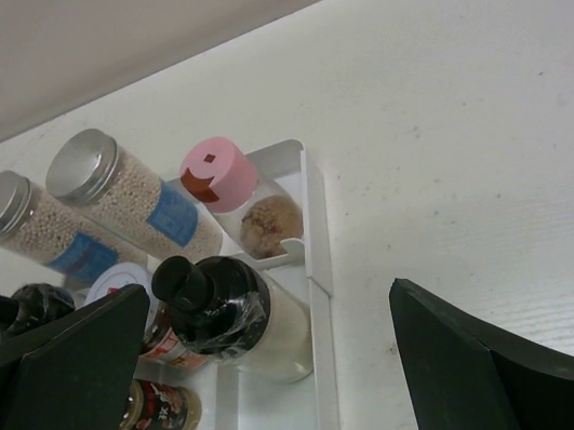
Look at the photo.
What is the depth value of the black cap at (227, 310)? 224 millimeters
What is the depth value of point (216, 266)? 239 millimeters
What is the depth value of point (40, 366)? 82 millimeters
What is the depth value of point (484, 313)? 279 millimeters
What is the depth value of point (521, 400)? 67 millimeters
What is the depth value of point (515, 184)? 313 millimeters
